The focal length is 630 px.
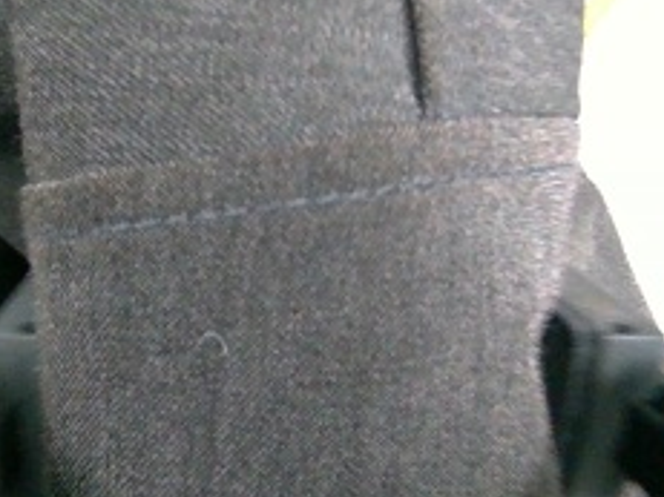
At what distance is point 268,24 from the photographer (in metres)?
0.07

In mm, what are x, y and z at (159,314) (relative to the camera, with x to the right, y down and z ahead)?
(-18, 7, 64)

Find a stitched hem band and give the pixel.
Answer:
(297,360)

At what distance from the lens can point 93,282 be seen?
0.06 m

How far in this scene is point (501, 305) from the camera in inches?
2.86

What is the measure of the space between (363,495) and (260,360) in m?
0.02

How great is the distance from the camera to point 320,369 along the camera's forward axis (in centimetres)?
6.7

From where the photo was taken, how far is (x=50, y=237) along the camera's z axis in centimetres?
6.3

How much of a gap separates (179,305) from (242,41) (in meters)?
0.03

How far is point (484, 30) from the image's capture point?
72mm

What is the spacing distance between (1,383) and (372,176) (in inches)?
2.00

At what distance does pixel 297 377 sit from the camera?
0.07 metres

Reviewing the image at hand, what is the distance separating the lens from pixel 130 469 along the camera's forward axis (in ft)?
0.21

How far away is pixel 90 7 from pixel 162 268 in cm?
2.8

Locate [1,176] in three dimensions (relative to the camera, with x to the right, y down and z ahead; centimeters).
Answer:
(-6.0, -1.3, 10.7)
